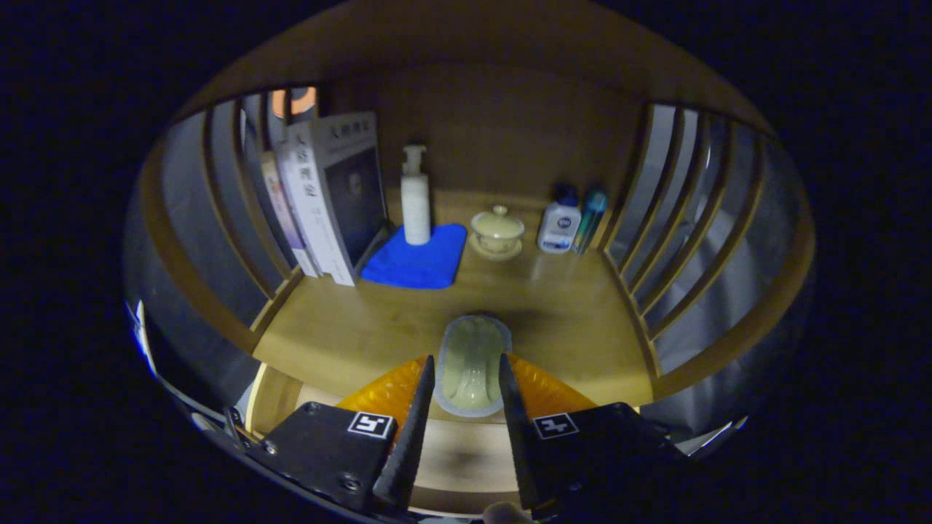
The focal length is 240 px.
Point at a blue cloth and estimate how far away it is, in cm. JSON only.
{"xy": [405, 266], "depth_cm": 33.6}
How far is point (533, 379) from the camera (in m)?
0.109
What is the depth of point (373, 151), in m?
0.306
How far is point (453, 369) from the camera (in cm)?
18.7
